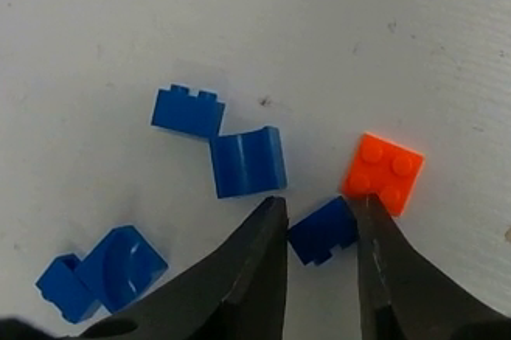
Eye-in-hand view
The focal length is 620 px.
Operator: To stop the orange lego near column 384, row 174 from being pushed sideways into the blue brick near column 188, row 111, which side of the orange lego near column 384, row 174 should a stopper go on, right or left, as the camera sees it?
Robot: left
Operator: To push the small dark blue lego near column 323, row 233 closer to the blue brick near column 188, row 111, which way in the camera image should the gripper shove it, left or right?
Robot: left
